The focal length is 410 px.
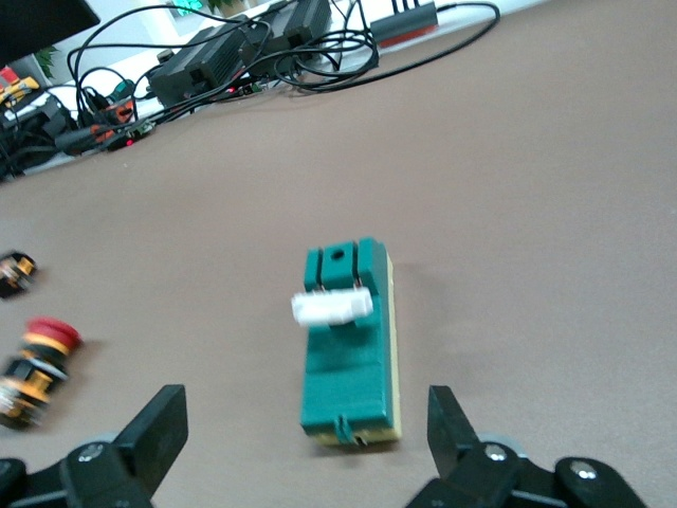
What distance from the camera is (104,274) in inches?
15.95

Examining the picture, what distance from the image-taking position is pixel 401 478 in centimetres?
18.8

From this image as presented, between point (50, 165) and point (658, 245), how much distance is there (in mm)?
894

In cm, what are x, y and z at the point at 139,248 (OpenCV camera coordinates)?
(-20.8, -1.1, 41.9)

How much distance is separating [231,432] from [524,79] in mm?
397

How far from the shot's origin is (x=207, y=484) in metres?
0.22

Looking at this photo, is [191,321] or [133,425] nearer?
[133,425]

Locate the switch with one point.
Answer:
[349, 344]

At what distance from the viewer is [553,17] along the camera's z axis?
464 mm

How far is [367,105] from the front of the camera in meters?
0.47

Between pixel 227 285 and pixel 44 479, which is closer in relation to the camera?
pixel 44 479

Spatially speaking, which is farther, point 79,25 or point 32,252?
point 79,25

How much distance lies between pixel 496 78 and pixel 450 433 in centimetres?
39.6

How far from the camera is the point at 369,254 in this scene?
229 millimetres

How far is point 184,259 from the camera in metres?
0.38

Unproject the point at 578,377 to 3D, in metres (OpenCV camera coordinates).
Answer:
(0.112, 0.056, 0.193)

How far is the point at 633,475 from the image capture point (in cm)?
16.1
